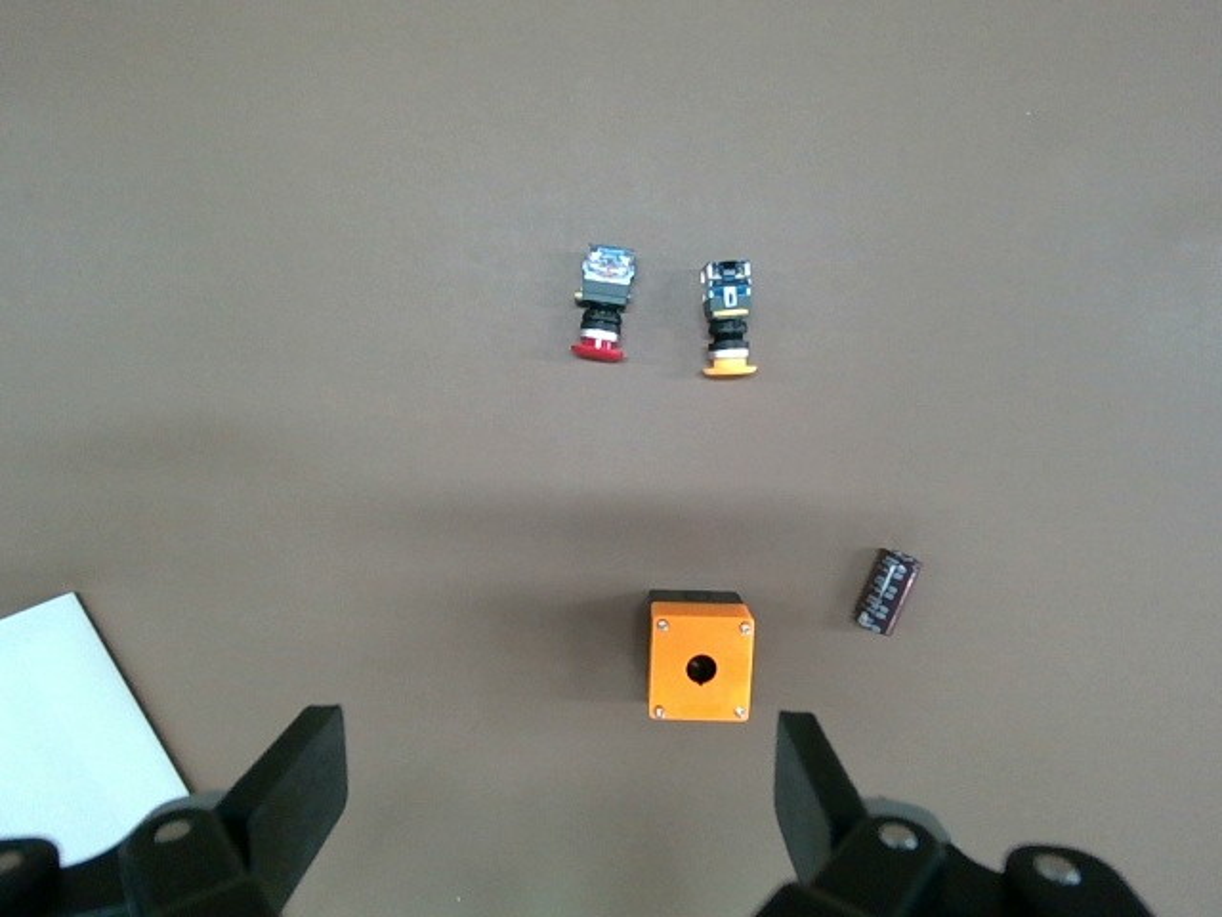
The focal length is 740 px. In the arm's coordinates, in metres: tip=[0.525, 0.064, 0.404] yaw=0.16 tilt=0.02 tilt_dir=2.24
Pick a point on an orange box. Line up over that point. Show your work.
Orange box: at (701, 631)
Spot straight below the gripper: (601, 485)
Offset right in the image ≈ 0.072 m
Offset up in the image ≈ -0.097 m
Image right, in the arm's axes = (cos(yaw), sin(yaw)) = (cos(0.16), sin(0.16)) = (0.987, 0.159)
Image up, in the arm's axes = (-sin(yaw), cos(yaw)) = (-0.159, 0.987)
Move = offset right × image right + offset up × image up = 0.072 × (0.987, 0.159) + (-0.097) × (-0.159, 0.987) = (0.086, -0.084) m
Goal = tip + move = (0.525, 0.064) + (0.086, -0.084) = (0.611, -0.020) m
Distance to move = √(0.086² + (-0.084)²) = 0.120 m
Lined up before moving (within 0.02 m)? 0.120 ≥ 0.02, so no
